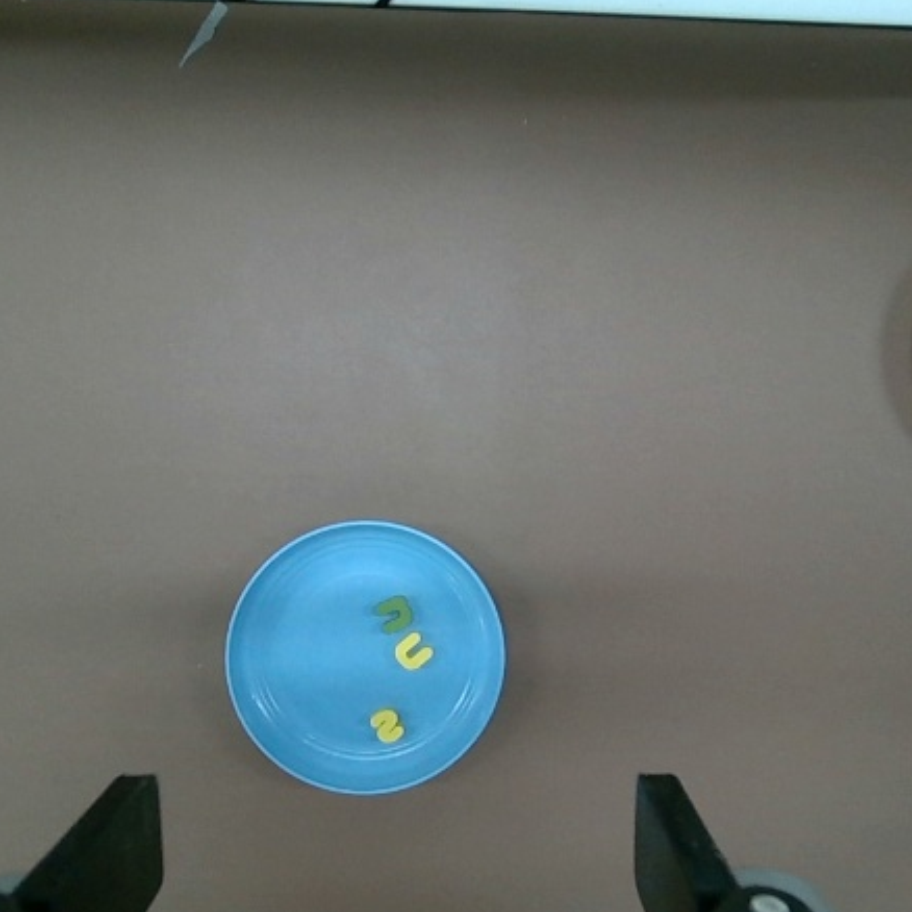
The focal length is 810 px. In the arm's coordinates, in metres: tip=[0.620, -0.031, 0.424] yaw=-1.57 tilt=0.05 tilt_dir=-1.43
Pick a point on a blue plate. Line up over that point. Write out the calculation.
Blue plate: pixel (342, 600)
Spot straight below the gripper: (410, 527)
Offset right in the image ≈ -0.050 m
Offset up in the image ≈ -0.055 m
Image right, in the arm's axes = (cos(yaw), sin(yaw)) = (cos(-1.57), sin(-1.57)) = (0.001, -1.000)
Image up, in the arm's axes = (-sin(yaw), cos(yaw)) = (1.000, 0.001)
Move = offset right × image right + offset up × image up = -0.050 × (0.001, -1.000) + (-0.055) × (1.000, 0.001) = (-0.055, 0.050) m
New position = tip + move = (0.620, -0.031) + (-0.055, 0.050) = (0.565, 0.019) m
Length of the move = √((-0.055)² + 0.050²) = 0.074 m
Lined up to begin with (within 0.02 m)? 0.074 ≥ 0.02, so no
